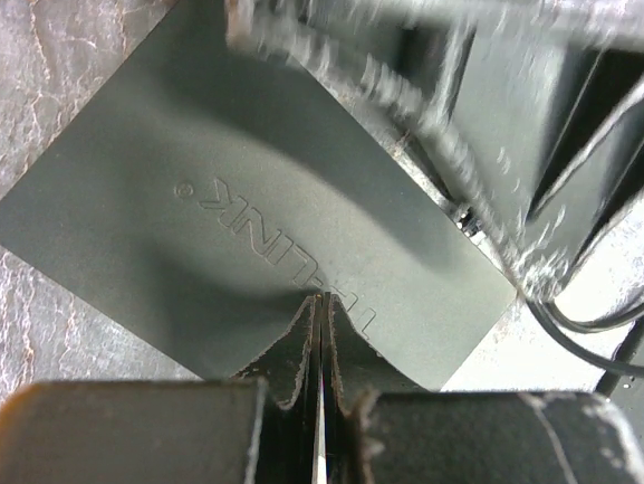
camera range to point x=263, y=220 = 153 mm.
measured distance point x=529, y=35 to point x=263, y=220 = 100 mm.
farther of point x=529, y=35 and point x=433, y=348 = Point x=433, y=348.
